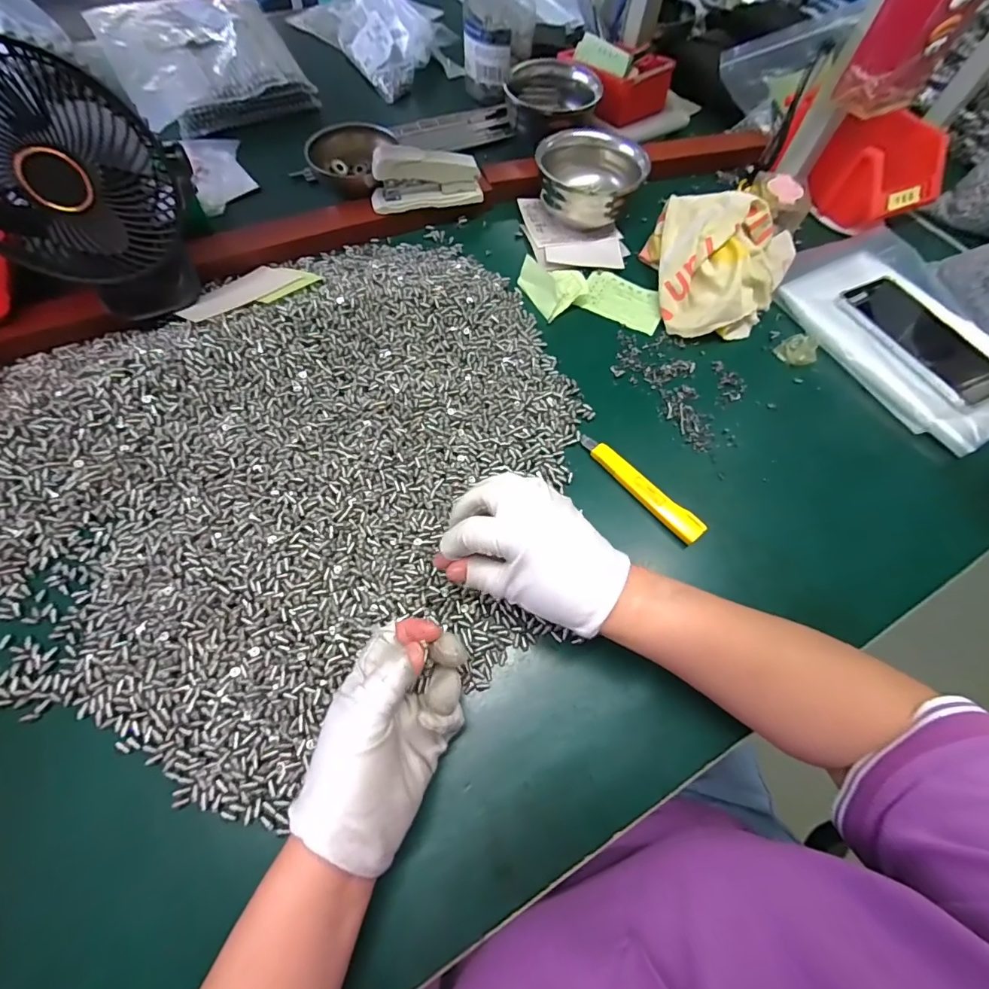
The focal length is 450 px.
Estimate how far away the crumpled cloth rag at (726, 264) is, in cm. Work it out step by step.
Edges: (639, 255), (795, 255)
True size parallel to the image plane ≈ 16.3 cm
Apparent size = 795 − 639 = 156 px
Distance = focal length × true size / apparent size = 450 × 16.3 / 156 = 47.0 cm
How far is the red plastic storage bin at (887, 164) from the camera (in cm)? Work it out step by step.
Edges: (809, 174), (944, 173)
True size parallel to the image plane ≈ 16.4 cm
Apparent size = √((944 − 809)² + (174 − 173)²) = 135 px
Distance = focal length × true size / apparent size = 450 × 16.4 / 135 = 54.7 cm
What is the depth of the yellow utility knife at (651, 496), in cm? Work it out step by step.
Edges: (582, 434), (699, 538)
True size parallel to the image plane ≈ 13.5 cm
Apparent size = √((699 − 582)² + (538 − 434)²) = 157 px
Distance = focal length × true size / apparent size = 450 × 13.5 / 157 = 38.7 cm
